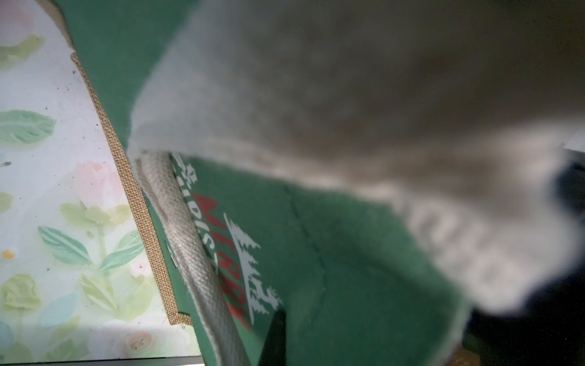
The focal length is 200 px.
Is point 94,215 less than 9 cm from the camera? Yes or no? No
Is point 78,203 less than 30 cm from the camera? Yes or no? Yes
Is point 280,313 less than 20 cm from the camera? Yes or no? Yes
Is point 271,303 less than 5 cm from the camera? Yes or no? No
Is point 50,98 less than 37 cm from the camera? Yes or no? Yes
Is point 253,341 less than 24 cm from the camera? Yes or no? Yes
